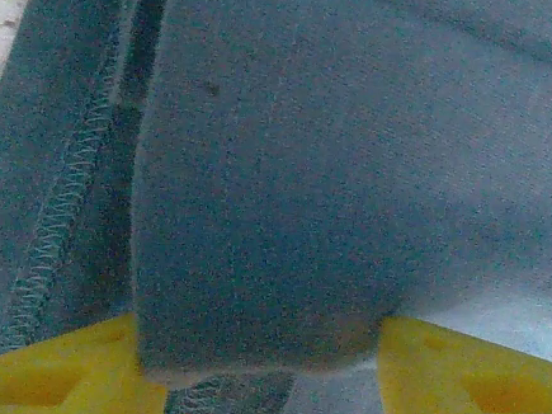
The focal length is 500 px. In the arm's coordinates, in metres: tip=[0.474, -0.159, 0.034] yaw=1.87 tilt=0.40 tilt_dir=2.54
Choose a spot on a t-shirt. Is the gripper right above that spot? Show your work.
T-shirt: pixel (343, 173)
Spot straight below the gripper: (273, 339)
Offset right in the picture: about 0.009 m
Offset up in the picture: about 0.034 m
Picture right, in the arm's axes = (cos(yaw), sin(yaw)) = (cos(1.87), sin(1.87)) = (-0.295, 0.956)
Picture up, in the arm's axes = (-sin(yaw), cos(yaw)) = (-0.956, -0.295)
Move = offset right * picture right + offset up * picture up = 0.009 * (-0.295, 0.956) + 0.034 * (-0.956, -0.295) = (-0.035, -0.001) m
New position = tip + move = (0.474, -0.159) + (-0.035, -0.001) = (0.439, -0.160) m
Length of the move = sqrt((-0.035)^2 + (-0.001)^2) = 0.035 m
Lined up (within 0.02 m)? 0.035 >= 0.02, so no
